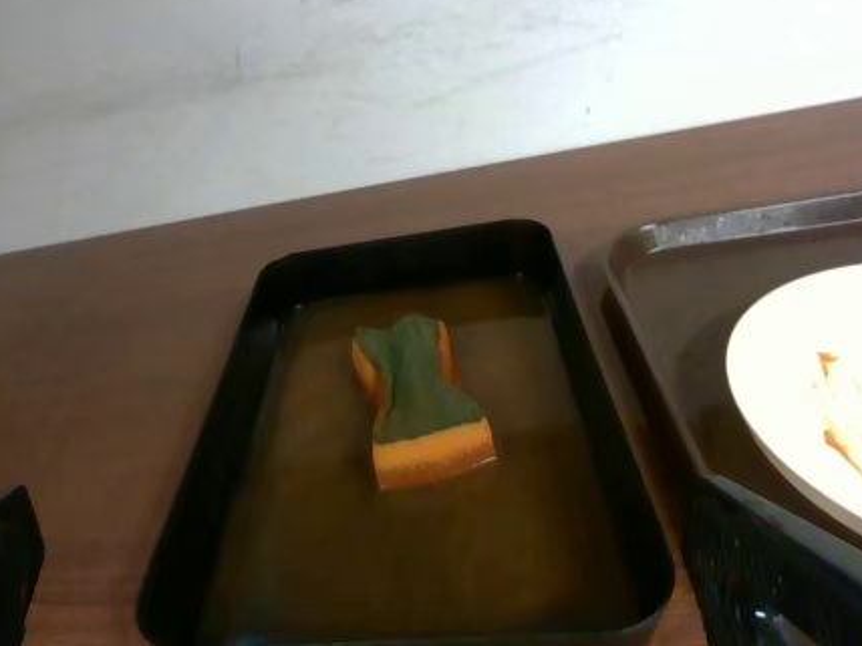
How much more must the gripper move forward for its fingers to be level with the black tray located at (518, 554)?
119 mm
Estimate depth: the brown tray located at (693, 266).
405 mm
To grab the black tray located at (518, 554), do I steer left or right?
Right
left or right of the gripper, the brown tray located at (693, 266)?
Right
